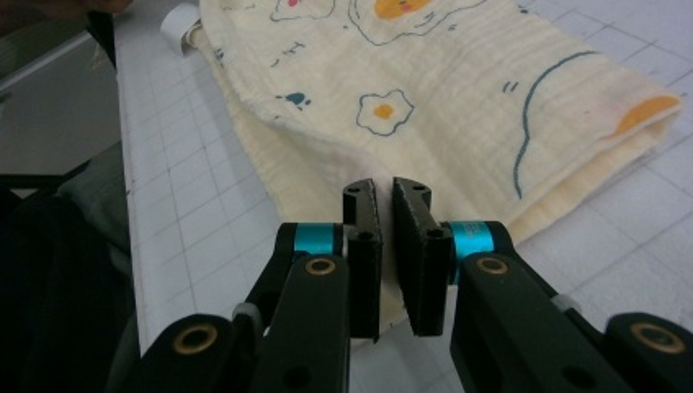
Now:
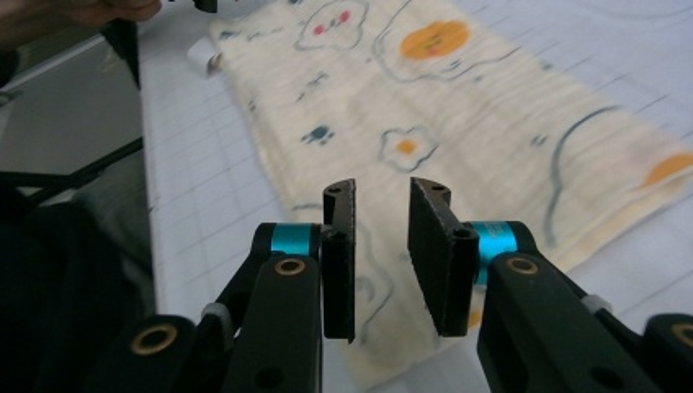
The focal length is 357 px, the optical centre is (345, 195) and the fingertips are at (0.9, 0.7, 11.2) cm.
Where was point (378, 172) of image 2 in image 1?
[355, 138]
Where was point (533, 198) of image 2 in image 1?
[501, 147]
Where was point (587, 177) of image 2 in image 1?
[558, 124]
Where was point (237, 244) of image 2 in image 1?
[215, 221]
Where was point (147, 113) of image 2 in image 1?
[123, 98]
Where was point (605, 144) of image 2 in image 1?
[578, 89]
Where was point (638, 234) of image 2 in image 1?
[626, 184]
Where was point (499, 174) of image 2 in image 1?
[468, 123]
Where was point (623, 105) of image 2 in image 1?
[602, 50]
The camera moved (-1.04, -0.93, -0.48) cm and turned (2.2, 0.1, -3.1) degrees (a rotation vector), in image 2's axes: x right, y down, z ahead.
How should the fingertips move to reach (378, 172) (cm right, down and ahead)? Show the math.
Same point in image 1: (355, 138)
Lens distortion: small
Without the rotation = (355, 138) rotated by (-2.2, -0.1, 3.1) degrees = (357, 153)
Shift in x = 357 − 378 = -21 px
Pixels from centre = 357 − 345 = 12 px
Depth = (focal length × move right − pixels from centre × move ahead) / shift = (357 × (-1.04) − 12 × (-0.48)) / (-21) = (-371.28 − (-5.76)) / (-21) = -365.52 / (-21) = 17.4 cm
Right of the camera = (x − centre x) × depth / focal length = (378 − 345) × 17.4 / 357 = 1.6 cm
Down from the camera = (y − centre y) × depth / focal length = (172 − 195) × 17.4 / 357 = -1.1 cm
Offset = (right, down, depth) − fingertips = (1.6, -1.1, 17.4) − (0.9, 0.7, 11.2) = (0.7, -1.8, 6.2) cm
Between the fingers? no
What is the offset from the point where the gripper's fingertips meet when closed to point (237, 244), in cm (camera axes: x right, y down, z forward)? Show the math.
Same point in image 1: (215, 221)
Lens distortion: small
Without the rotation = (215, 221) rotated by (-2.2, -0.1, 3.1) degrees = (212, 228)
Shift in x = 212 − 237 = -25 px
Pixels from centre = 212 − 345 = -133 px
Depth = (focal length × move right − pixels from centre × move ahead) / shift = (357 × (-1.04) − (-133) × (-0.48)) / (-25) = (-371.28 − 63.84) / (-25) = -435.12 / (-25) = 17.4 cm
Right of the camera = (x − centre x) × depth / focal length = (237 − 345) × 17.4 / 357 = -5.3 cm
Down from the camera = (y − centre y) × depth / focal length = (244 − 195) × 17.4 / 357 = 2.4 cm
Offset = (right, down, depth) − fingertips = (-5.3, 2.4, 17.4) − (0.9, 0.7, 11.2) = (-6.2, 1.7, 6.2) cm
Between the fingers? no
